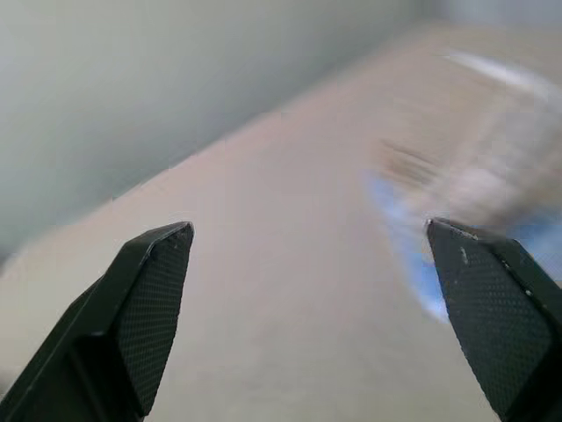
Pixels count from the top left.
need distance the spot at (146, 386) to the spot at (479, 253)
[mm]

77 millimeters

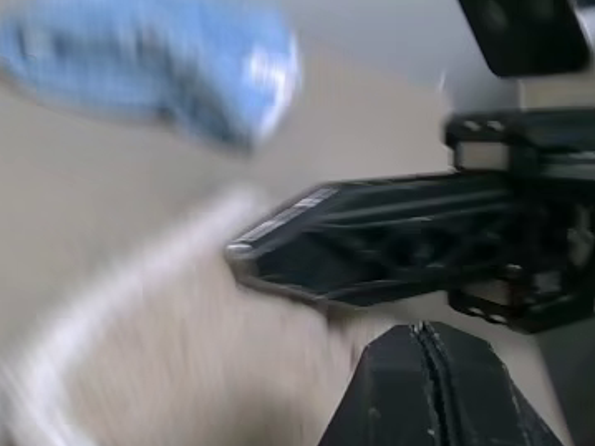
need distance the spot at (436, 242) to the spot at (319, 257)
[mm]

31 millimeters

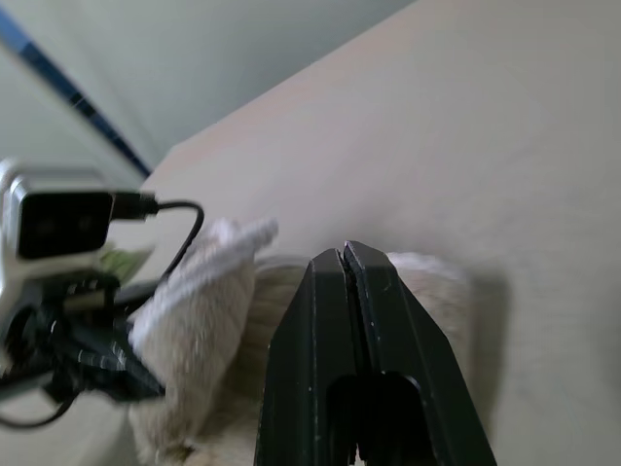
need distance the spot at (134, 365) to the spot at (499, 410)
[mm]

136 millimeters

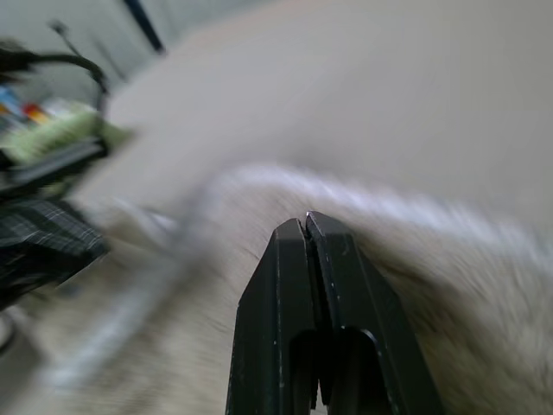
need distance the spot at (449, 362) to the spot at (356, 290)
[mm]

32 millimeters

